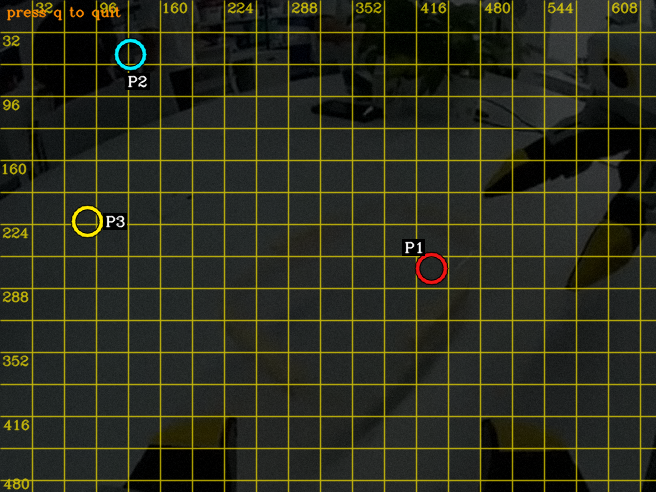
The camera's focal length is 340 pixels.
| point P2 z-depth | 3856 millimeters |
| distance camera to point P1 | 312 millimeters |
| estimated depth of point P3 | 425 millimeters |
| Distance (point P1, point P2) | 5522 millimeters |
